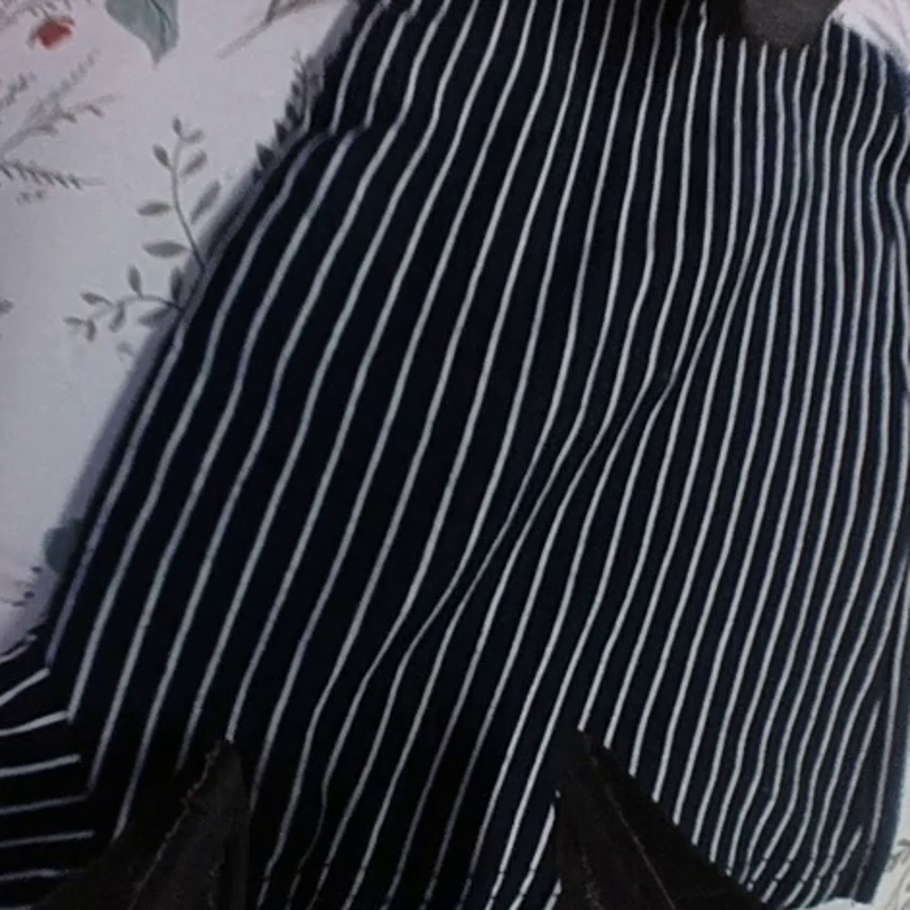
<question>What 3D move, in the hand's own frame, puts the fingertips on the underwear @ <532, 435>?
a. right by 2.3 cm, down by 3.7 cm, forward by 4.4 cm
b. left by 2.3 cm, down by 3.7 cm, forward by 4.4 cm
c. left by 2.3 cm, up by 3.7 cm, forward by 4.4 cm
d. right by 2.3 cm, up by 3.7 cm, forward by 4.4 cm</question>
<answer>d</answer>
